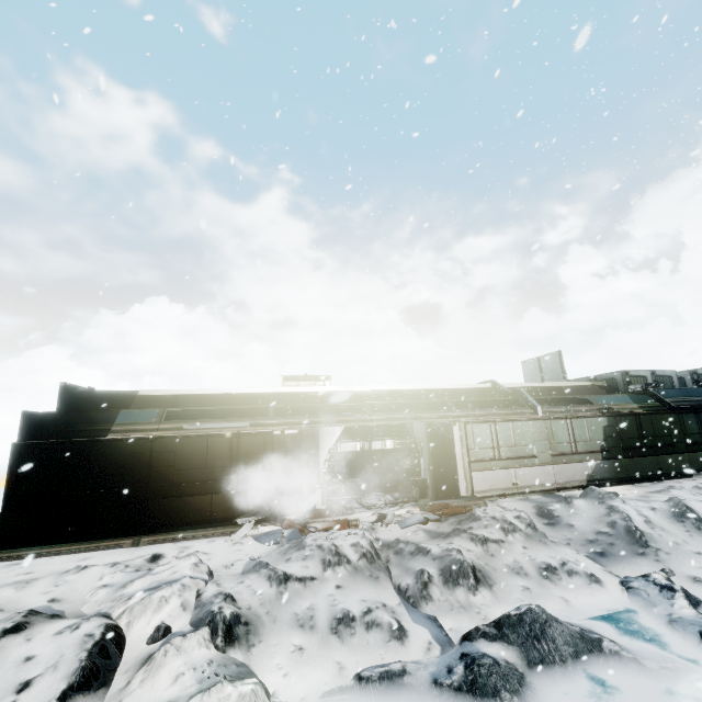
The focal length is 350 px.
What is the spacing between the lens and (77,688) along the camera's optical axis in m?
4.66

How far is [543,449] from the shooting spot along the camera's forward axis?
13945 mm

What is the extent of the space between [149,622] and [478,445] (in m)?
11.1

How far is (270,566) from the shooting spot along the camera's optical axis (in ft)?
23.2

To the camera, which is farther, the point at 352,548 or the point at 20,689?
the point at 352,548

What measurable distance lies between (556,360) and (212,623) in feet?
76.4

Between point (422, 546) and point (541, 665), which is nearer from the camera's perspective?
point (541, 665)

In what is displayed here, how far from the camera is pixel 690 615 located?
638 cm

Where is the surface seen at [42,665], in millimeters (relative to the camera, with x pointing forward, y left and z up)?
(4859, 4275, -4351)

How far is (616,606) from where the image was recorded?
23.4 ft

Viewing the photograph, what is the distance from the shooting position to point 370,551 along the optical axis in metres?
7.99

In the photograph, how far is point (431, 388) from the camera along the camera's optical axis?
16562mm

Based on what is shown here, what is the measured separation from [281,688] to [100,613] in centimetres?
355

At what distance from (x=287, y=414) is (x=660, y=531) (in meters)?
14.8

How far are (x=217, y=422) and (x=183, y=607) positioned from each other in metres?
6.32

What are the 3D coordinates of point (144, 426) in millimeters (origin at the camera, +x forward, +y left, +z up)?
(11328, 6673, -2425)

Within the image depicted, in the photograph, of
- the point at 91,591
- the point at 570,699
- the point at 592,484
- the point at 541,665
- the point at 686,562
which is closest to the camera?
the point at 570,699

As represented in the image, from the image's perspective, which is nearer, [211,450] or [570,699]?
[570,699]

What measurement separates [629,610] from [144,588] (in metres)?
9.58

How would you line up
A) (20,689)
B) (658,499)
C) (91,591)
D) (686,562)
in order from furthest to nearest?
(658,499)
(686,562)
(91,591)
(20,689)

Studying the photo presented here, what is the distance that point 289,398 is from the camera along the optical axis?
1447 centimetres

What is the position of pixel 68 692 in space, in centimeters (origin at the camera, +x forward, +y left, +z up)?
(458, 369, -446)

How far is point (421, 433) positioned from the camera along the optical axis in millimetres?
12516
